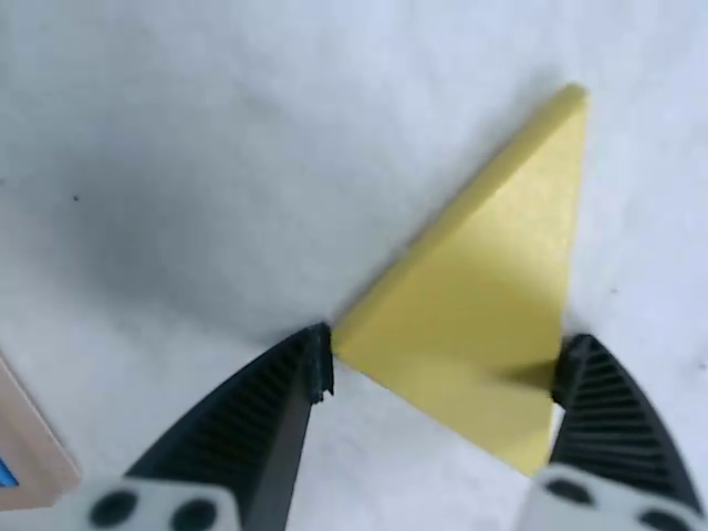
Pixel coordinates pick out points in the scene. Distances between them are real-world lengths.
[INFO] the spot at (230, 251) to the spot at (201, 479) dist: 6 centimeters
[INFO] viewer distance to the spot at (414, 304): 12 centimeters
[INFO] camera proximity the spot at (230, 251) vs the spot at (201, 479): the spot at (201, 479)
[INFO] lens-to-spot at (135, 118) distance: 11 centimeters
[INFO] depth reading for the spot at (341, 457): 16 centimeters
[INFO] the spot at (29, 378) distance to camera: 15 centimeters
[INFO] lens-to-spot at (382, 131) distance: 11 centimeters
